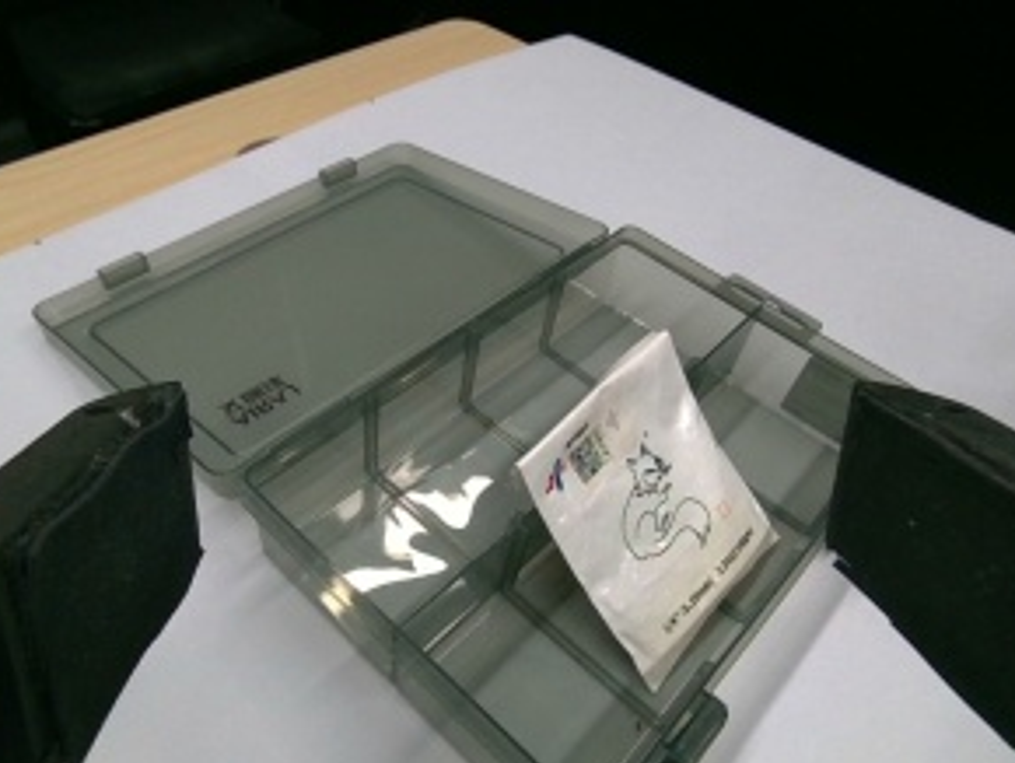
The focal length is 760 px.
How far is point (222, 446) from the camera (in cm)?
25.0
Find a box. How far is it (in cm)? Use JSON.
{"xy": [386, 323], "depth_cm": 31.7}
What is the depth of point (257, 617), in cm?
23.2
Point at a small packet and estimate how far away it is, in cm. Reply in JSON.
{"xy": [649, 505], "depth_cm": 23.9}
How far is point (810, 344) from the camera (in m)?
0.288
